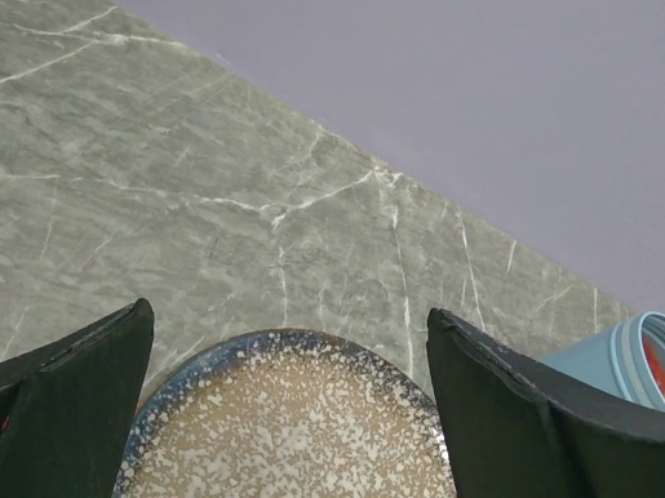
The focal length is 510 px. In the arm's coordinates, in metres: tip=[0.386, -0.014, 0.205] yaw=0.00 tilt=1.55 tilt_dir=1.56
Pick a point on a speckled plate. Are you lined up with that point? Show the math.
Speckled plate: at (288, 447)
Spot straight below the gripper: (127, 466)
Gap right in the image ≈ 0.097 m
Gap up in the image ≈ 0.026 m
Image right, in the arm's axes = (cos(yaw), sin(yaw)) = (cos(0.00), sin(0.00)) = (1.000, 0.000)
Image up, in the arm's axes = (-sin(yaw), cos(yaw)) = (0.000, 1.000)
Move = gap right · image right + gap up · image up = 0.097 · (1.000, 0.000) + 0.026 · (0.000, 1.000) = (0.097, 0.026) m
Target = tip + move = (0.386, -0.014) + (0.097, 0.026) = (0.483, 0.012) m
Length of the move = √(0.097² + 0.026²) = 0.100 m
Lined up (within 0.02 m)? 0.100 ≥ 0.02, so no
